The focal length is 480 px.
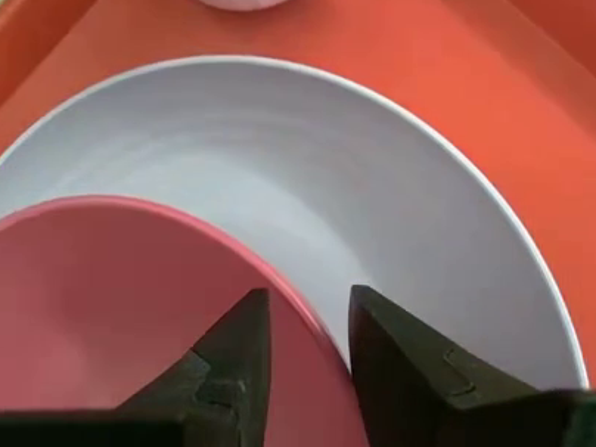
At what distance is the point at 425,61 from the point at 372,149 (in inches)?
1.95

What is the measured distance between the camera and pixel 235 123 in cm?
18.6

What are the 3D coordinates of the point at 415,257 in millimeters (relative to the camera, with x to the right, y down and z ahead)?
(41, 12, 171)

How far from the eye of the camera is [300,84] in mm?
164

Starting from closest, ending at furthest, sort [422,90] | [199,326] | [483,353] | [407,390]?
[407,390] → [199,326] → [483,353] → [422,90]

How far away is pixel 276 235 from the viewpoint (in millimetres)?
192

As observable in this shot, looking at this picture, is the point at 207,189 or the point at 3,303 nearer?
the point at 3,303

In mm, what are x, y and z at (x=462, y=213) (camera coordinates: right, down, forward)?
(51, -3, 154)

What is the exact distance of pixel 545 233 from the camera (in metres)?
0.178

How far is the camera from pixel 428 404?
0.064m

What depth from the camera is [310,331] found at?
0.108 m

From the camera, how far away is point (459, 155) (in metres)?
0.147

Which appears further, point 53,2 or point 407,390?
point 53,2

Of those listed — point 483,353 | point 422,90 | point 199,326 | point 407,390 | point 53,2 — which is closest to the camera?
point 407,390

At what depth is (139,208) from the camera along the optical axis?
12.0 cm

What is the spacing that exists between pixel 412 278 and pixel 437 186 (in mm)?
36

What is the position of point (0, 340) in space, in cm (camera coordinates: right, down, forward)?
(-9.2, 3.6, 14.1)

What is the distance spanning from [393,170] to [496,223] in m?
0.037

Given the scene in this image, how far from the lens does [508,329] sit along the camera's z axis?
0.151 metres

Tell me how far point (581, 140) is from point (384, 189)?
2.86 inches

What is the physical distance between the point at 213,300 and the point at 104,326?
0.137 ft

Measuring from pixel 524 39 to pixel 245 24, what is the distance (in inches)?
4.32
